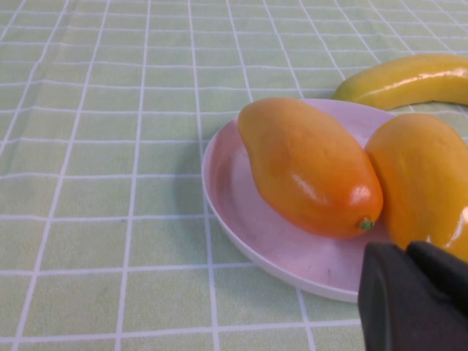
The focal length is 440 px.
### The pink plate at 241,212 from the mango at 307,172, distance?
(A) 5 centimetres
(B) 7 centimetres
(B)

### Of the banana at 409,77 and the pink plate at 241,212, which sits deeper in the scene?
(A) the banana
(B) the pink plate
(A)

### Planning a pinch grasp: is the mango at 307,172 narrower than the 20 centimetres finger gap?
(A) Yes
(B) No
(A)

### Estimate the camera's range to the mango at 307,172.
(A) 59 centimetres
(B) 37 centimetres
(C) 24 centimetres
(C)

